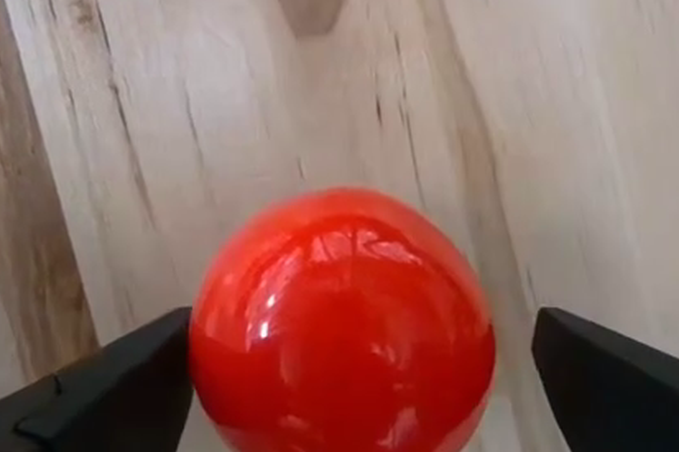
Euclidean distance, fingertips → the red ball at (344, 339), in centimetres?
I estimate 3.0 cm.
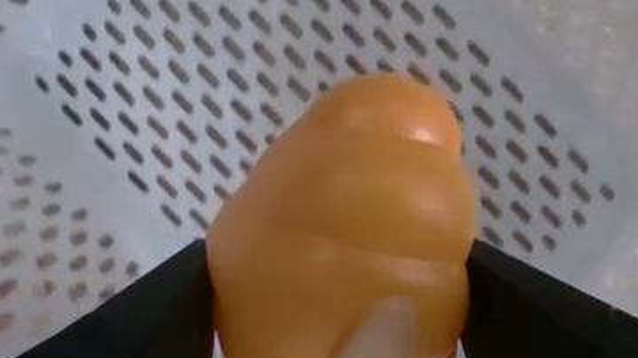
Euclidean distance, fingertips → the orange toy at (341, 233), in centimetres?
I estimate 2.8 cm.
